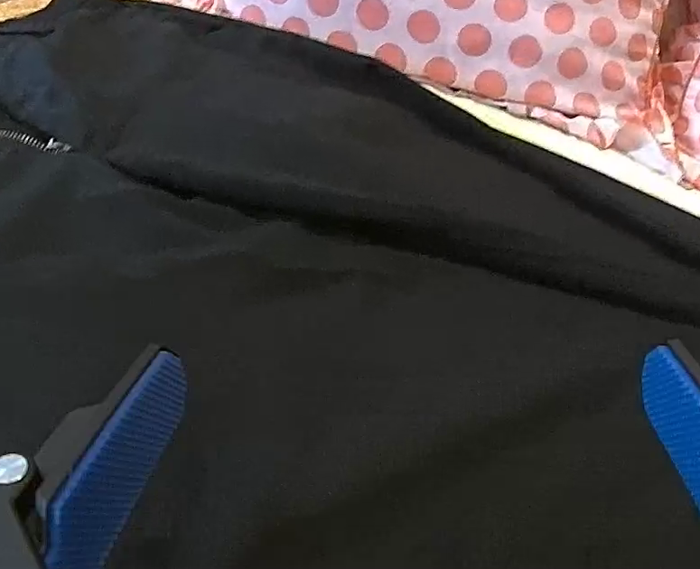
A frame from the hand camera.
Operator: Quick check: how far is the surface at (586, 499) from the surface at (27, 200)?
A. 0.237 m
B. 0.496 m
Robot: A.
Operator: Please tell me the depth of the surface at (368, 442) as seen from the camera.
A. 0.412 m
B. 0.655 m
C. 0.163 m
D. 0.259 m
Robot: C.
Operator: Estimate the distance between the camera and the surface at (683, 456).
A. 0.089 m
B. 0.063 m
Robot: A.
Operator: What's the range from the camera to the surface at (351, 231)?
A. 0.243 m
B. 0.122 m
Robot: A.
Operator: The surface at (683, 456) to the surface at (73, 382), how far?
A. 0.250 m
B. 0.156 m
Robot: B.
Operator: How much larger is the depth of the surface at (27, 200) than that of the surface at (586, 499)?
A. 0.043 m
B. 0.022 m
Robot: A.
Operator: Determine whether the surface at (73, 382) is located at a distance greater than 0.3 m from the camera.
A. No
B. Yes
Robot: A.
Operator: Checking: how far is the surface at (7, 299) from my camera right now?
A. 0.093 m
B. 0.279 m
C. 0.161 m
Robot: C.
